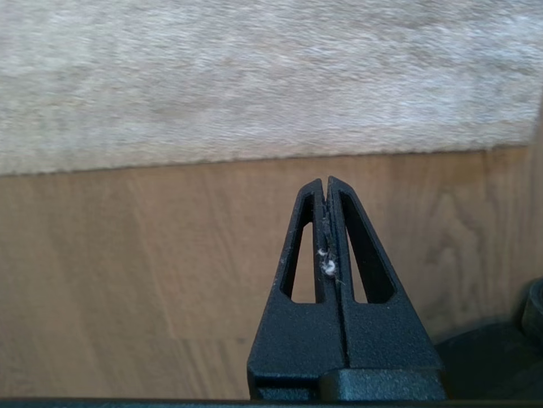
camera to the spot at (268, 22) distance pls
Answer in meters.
0.376

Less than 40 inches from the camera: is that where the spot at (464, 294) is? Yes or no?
yes

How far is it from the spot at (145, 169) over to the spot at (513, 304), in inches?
20.8

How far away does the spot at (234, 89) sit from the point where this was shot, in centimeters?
40.5

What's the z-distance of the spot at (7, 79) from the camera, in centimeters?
42.9

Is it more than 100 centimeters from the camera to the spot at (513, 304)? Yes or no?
no

